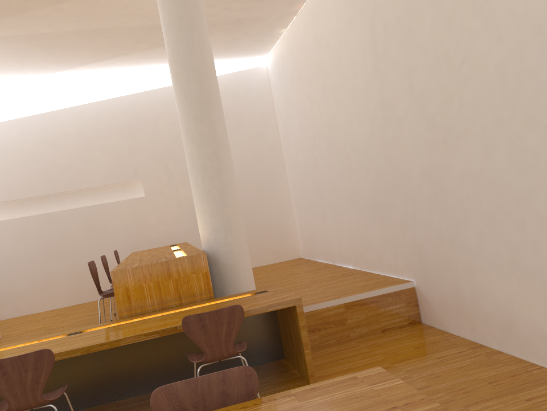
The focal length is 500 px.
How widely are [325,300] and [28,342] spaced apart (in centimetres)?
234

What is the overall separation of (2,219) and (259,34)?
4.54m

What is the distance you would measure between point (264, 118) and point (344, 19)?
321cm

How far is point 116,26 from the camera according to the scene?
18.9 feet

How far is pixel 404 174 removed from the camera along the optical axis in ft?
14.3

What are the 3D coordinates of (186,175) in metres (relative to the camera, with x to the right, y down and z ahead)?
(-1.33, -0.46, 7.74)

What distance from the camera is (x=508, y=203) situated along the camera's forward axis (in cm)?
313

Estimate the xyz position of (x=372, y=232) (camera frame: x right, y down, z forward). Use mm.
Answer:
(1023, 283, 5213)

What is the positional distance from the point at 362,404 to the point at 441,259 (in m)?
2.68

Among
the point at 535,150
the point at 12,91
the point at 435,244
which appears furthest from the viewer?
the point at 12,91

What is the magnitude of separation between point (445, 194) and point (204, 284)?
2.01 metres

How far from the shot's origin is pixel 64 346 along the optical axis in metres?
3.26

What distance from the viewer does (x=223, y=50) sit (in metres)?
7.25

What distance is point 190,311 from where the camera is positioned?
3714mm

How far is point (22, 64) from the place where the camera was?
6.44 meters

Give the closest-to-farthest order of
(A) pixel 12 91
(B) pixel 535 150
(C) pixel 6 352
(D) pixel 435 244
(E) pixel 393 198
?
(B) pixel 535 150 < (C) pixel 6 352 < (D) pixel 435 244 < (E) pixel 393 198 < (A) pixel 12 91

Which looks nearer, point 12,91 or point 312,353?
point 312,353

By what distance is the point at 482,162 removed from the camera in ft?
10.8

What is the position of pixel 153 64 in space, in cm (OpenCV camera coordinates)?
(-173, -204, 733)

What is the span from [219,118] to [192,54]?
2.02 feet

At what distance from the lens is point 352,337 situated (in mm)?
4348

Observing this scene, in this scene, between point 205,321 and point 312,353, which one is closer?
point 205,321

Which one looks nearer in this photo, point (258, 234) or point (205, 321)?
point (205, 321)
